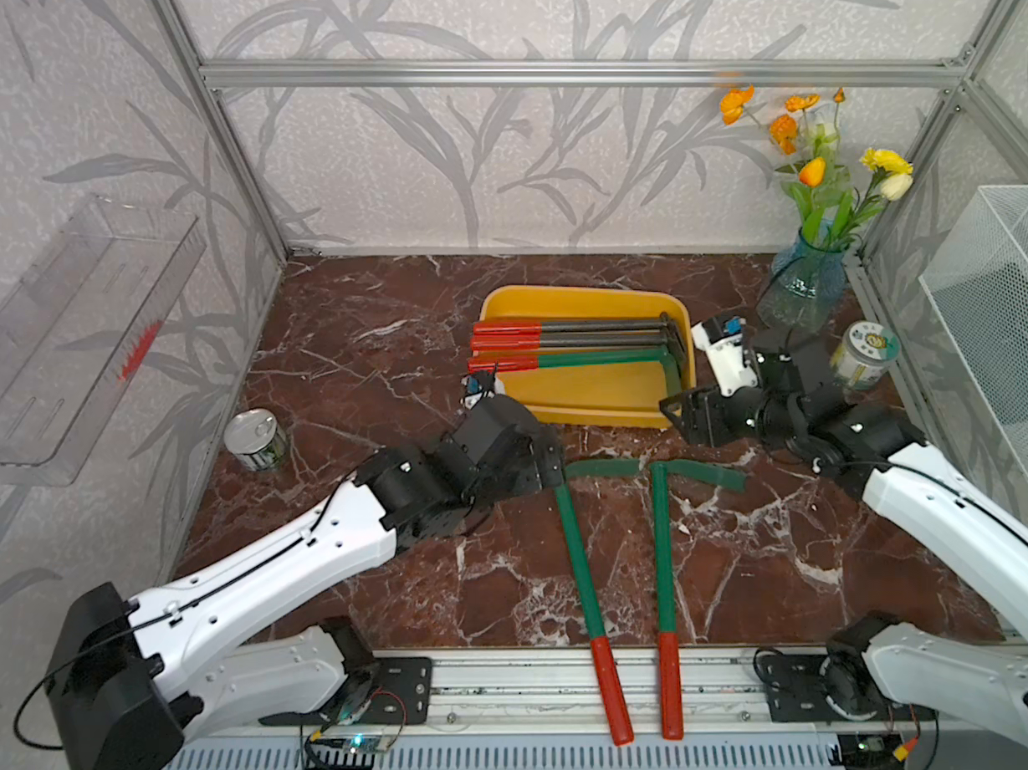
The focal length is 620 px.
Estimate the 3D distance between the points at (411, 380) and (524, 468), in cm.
42.5
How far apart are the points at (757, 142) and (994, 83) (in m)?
0.35
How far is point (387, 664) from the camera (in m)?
0.77
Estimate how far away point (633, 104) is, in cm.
103.1
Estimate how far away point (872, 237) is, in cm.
123.0
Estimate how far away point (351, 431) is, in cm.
98.6
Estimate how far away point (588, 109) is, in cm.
104.4
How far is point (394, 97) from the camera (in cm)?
101.7
